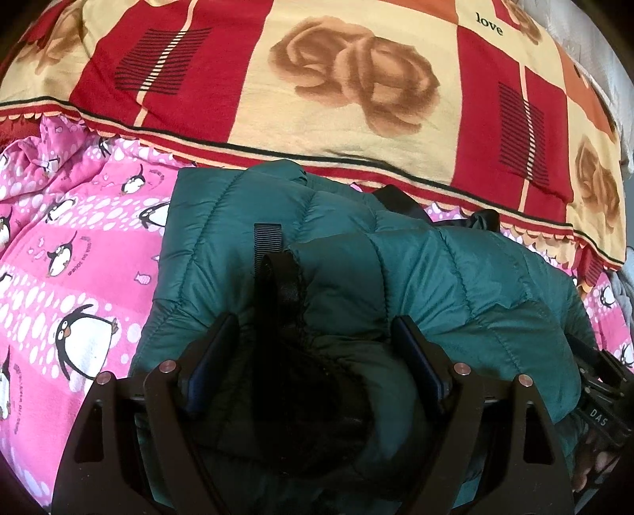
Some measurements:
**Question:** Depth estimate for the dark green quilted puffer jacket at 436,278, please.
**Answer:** 12.5 cm

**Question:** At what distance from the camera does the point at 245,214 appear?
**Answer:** 13.4 cm

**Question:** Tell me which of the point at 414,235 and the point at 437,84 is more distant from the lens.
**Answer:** the point at 437,84

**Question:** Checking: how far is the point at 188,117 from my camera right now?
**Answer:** 23.2 cm

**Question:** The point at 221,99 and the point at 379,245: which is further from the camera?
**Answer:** the point at 221,99

